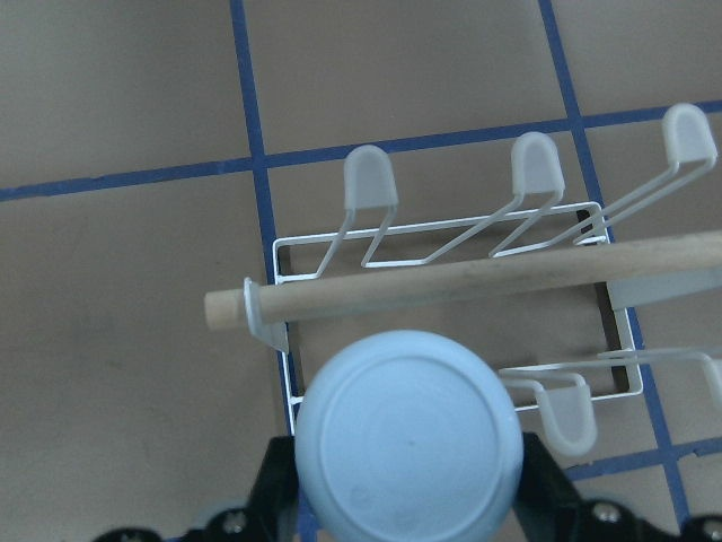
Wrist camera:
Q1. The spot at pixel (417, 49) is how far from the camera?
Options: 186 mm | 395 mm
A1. 395 mm

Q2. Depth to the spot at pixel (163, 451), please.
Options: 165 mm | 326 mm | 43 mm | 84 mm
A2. 326 mm

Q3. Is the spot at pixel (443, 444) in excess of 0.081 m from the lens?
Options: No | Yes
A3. Yes

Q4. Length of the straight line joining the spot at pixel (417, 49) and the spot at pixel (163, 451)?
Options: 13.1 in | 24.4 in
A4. 13.1 in

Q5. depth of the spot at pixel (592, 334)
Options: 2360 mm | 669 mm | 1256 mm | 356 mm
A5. 356 mm

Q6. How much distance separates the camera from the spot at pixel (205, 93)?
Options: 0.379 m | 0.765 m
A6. 0.379 m

